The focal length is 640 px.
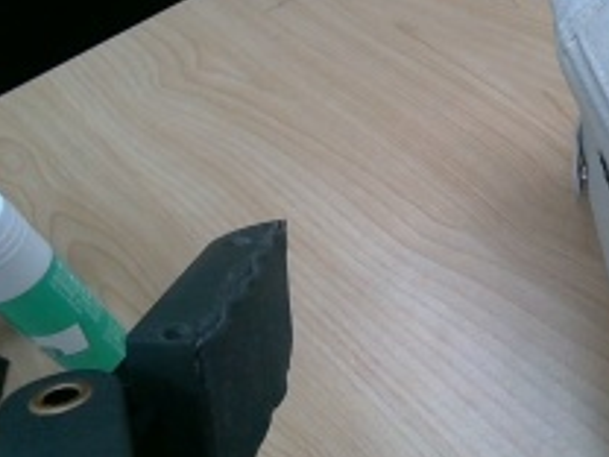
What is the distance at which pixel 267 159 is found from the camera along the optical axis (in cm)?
33.9

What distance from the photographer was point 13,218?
21.1cm

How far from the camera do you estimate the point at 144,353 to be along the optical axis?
0.236 feet

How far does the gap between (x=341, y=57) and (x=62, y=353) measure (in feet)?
0.759

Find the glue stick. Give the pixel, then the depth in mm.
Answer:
(16, 279), 213 mm

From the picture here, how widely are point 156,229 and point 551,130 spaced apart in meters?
0.199

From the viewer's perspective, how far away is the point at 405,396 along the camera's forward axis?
0.227 metres

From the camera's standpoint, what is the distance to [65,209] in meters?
0.364

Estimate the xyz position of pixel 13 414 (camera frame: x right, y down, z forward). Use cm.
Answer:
(-2.8, 1.8, 6.9)

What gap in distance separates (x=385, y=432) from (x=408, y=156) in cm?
14.1

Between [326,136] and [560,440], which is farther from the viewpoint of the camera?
[326,136]

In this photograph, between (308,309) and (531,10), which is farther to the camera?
(531,10)

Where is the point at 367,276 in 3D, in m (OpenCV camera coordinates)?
(0.027, 0.020, 0.268)

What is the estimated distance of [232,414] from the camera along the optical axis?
7.9cm

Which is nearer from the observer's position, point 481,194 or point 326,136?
point 481,194

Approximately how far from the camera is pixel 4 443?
0.065 metres

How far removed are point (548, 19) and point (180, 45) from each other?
0.791 ft

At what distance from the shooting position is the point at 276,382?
9.5cm
